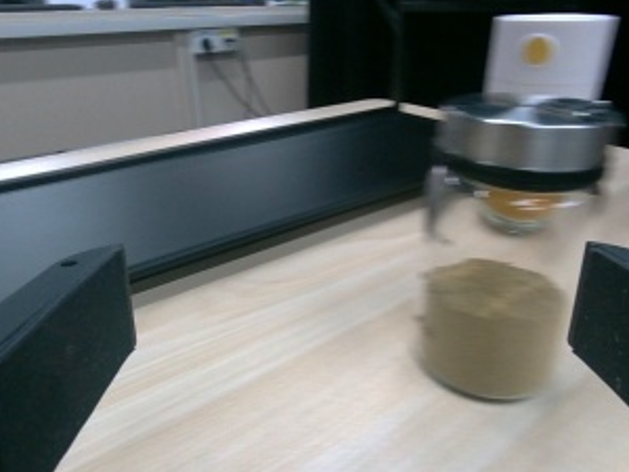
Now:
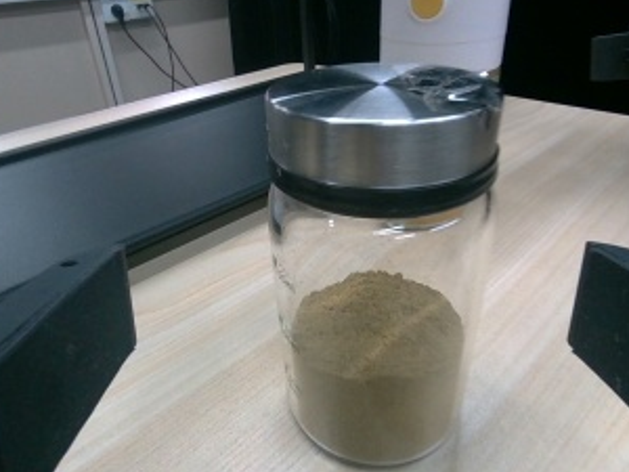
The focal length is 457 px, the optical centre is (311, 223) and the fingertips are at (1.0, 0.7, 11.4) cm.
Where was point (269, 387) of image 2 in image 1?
[394, 341]
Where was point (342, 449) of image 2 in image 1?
[463, 382]
